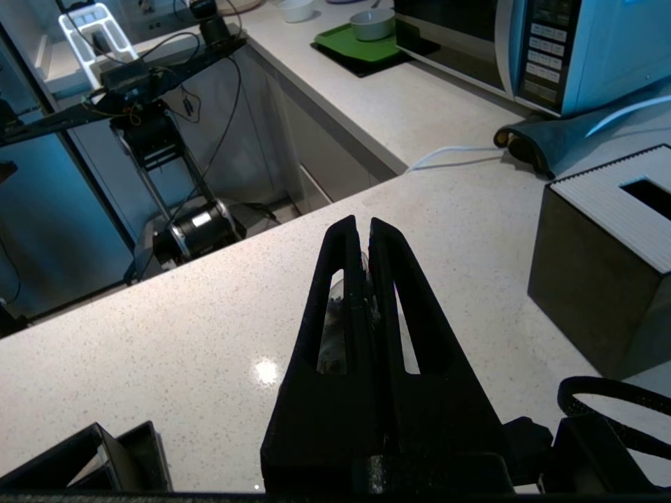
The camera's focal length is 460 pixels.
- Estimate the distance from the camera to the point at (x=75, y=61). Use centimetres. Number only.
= 154.8
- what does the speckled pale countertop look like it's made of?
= stone, probably engineered quartz
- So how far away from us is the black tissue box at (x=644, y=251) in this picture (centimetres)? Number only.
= 34.5
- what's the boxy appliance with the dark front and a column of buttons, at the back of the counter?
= a microwave oven
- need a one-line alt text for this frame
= A black two-fingered gripper reaches over a pale speckled kitchen counter, with other robot hardware standing beyond it.
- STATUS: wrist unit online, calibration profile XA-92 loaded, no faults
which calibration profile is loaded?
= Calibration profile XA-92 is loaded.
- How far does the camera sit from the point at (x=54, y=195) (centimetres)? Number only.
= 159.5
